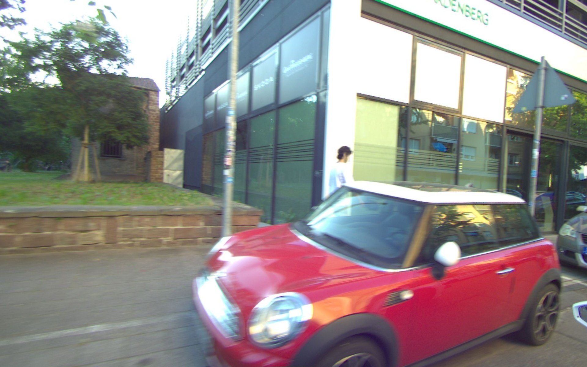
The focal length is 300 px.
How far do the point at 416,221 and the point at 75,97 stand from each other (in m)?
16.6

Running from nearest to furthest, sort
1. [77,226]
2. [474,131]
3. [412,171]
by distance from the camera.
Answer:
1. [77,226]
2. [412,171]
3. [474,131]

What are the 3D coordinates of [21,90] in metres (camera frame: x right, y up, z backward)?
(-10.56, 3.52, -11.60)

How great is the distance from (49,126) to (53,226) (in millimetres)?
9692

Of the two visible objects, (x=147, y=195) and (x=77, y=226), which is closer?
(x=77, y=226)

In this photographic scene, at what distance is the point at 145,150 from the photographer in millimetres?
17765

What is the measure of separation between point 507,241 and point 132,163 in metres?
19.2

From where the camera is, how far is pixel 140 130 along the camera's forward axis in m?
13.9

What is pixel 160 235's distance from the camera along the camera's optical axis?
16.4 ft

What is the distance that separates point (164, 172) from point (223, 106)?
13416mm

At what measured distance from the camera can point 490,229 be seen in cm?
260

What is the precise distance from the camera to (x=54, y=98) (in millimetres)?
12517

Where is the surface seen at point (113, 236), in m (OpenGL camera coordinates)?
(-2.84, -0.76, -4.70)

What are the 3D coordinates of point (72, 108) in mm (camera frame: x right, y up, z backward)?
(-9057, 3004, -12202)

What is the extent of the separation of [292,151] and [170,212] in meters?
13.3

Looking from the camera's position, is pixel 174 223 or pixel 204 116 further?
pixel 204 116

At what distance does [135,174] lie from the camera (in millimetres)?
18044

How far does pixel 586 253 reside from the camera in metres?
4.87

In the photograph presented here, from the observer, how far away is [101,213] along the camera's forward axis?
456 cm

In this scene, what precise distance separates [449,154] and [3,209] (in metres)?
31.5

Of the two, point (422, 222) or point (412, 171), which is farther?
point (412, 171)

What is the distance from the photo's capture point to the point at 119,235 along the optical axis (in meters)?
4.75

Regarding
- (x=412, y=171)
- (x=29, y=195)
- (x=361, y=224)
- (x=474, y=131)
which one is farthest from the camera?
(x=474, y=131)
